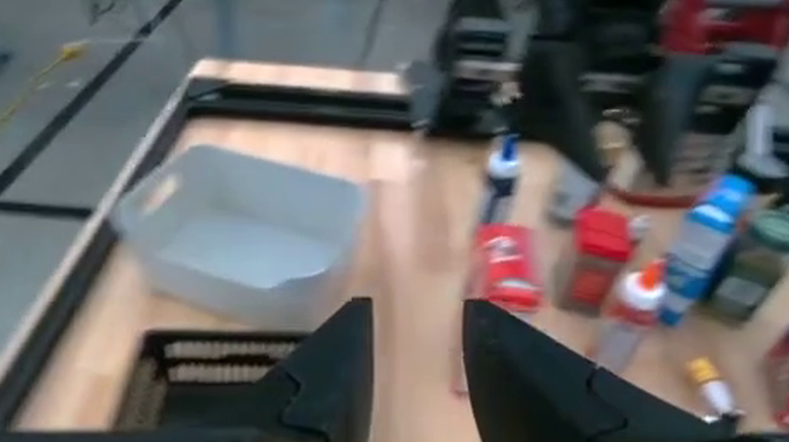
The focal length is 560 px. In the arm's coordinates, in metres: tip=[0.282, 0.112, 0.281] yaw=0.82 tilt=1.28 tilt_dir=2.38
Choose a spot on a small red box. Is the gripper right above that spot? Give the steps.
Small red box: pixel (506, 266)
Going straight down, the gripper lands: below the picture
Error right in the picture ≈ 0.087 m
Error up in the picture ≈ 0.214 m
Picture right, in the arm's axes = (cos(yaw), sin(yaw)) = (cos(0.82), sin(0.82)) = (0.682, 0.731)
Picture up, in the arm's axes = (-sin(yaw), cos(yaw)) = (-0.731, 0.682)
Move = error right × picture right + error up × picture up = 0.087 × (0.682, 0.731) + 0.214 × (-0.731, 0.682) = (-0.097, 0.210) m
Goal = tip + move = (0.282, 0.112) + (-0.097, 0.210) = (0.185, 0.322) m
Length of the move = √((-0.097)² + 0.210²) = 0.231 m
Lined up (within 0.02 m)? 0.231 ≥ 0.02, so no
